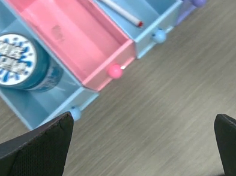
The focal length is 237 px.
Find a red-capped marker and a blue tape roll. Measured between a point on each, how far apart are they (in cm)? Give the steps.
Red-capped marker: at (120, 9), depth ≈ 33.5 cm
Blue tape roll: at (15, 61), depth ≈ 26.0 cm
Gap across the image ≈ 13.5 cm
Depth gap = 33.5 - 26.0 = 7.5 cm
Straight-line distance = √(gap across the image² + depth gap²) = √(13.5² + 7.5²) = 15.4 cm
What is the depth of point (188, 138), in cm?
32.8
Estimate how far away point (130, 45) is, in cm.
27.0
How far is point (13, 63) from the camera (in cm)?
26.0
